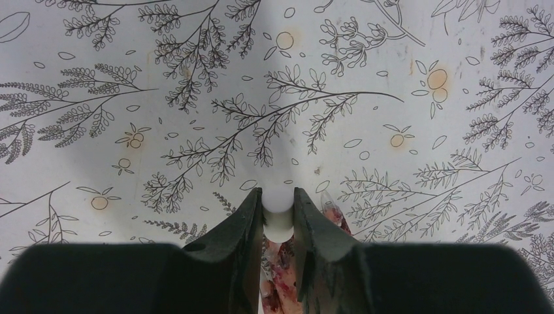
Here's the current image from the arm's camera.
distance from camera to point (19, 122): 13.9 cm
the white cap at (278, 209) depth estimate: 12.5 cm
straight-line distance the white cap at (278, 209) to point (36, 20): 14.1 cm
